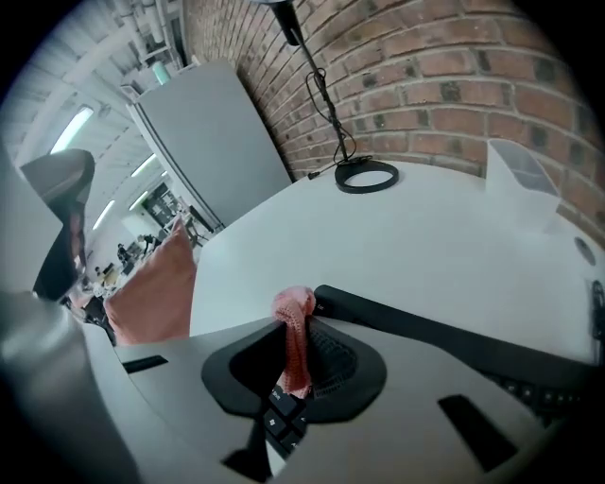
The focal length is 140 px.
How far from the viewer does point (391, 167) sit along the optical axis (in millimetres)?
267

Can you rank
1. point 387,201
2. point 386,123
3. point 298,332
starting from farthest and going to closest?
1. point 386,123
2. point 387,201
3. point 298,332

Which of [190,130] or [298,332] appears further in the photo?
[190,130]

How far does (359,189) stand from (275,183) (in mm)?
627

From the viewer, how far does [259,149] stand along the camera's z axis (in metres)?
0.655

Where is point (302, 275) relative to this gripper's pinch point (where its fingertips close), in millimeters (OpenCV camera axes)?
(11, -14, 76)

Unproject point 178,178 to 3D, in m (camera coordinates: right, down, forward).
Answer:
(-0.572, -0.320, 0.519)

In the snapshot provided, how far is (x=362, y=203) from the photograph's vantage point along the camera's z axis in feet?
0.786

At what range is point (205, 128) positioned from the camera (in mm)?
484

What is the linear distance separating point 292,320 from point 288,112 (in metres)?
0.766

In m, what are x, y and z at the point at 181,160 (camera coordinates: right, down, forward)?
(-0.546, -0.399, 0.496)

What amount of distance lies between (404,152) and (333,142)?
0.873 feet

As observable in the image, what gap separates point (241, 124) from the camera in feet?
1.818

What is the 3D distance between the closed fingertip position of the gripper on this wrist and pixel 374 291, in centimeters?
8.6

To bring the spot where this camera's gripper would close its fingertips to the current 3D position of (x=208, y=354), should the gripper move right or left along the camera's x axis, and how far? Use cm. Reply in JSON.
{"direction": "left", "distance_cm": 3.4}

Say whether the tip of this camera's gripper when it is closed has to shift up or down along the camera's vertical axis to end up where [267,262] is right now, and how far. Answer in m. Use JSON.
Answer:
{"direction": "up", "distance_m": 0.026}

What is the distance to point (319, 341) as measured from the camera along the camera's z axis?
0.081m

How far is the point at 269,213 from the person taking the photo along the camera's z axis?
14.78 inches

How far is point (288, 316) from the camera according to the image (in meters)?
0.097

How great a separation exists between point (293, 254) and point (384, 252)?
0.126 metres

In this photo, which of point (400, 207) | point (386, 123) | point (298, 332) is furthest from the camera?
point (386, 123)

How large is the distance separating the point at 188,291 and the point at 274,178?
2.257ft

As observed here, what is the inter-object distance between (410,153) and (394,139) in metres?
0.056

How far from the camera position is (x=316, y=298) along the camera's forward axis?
129 millimetres

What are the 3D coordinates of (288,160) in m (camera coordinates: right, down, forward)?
(-0.064, -0.527, 0.803)

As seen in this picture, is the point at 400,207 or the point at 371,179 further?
the point at 371,179

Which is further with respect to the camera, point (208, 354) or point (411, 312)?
point (411, 312)
